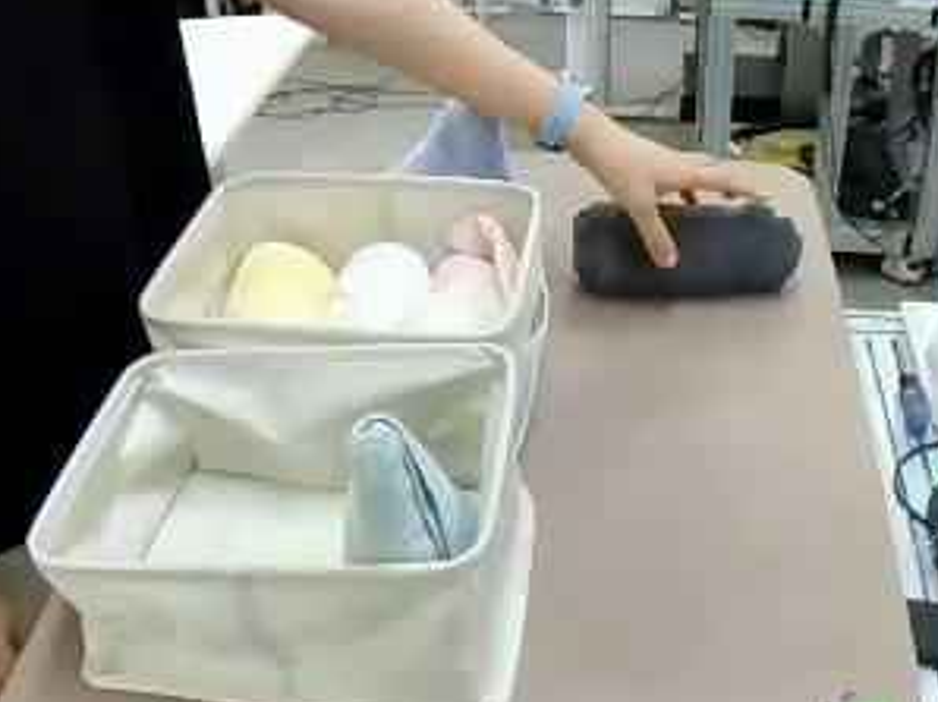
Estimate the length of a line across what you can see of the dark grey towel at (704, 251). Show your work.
Real size ≈ 21.0 cm
Edges: (574, 251), (801, 251)
Size in the image = 801 − 574 = 227 px
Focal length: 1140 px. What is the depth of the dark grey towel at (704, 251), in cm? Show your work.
Distance = focal length × real size / size in the image = 1140 × 21.0 / 227 = 105.5 cm
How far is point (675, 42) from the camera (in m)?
3.903
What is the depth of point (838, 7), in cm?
213.1
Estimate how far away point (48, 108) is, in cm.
76.1
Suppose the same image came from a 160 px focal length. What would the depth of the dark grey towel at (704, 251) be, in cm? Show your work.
Distance = focal length × real size / size in the image = 160 × 21.0 / 227 = 14.8 cm
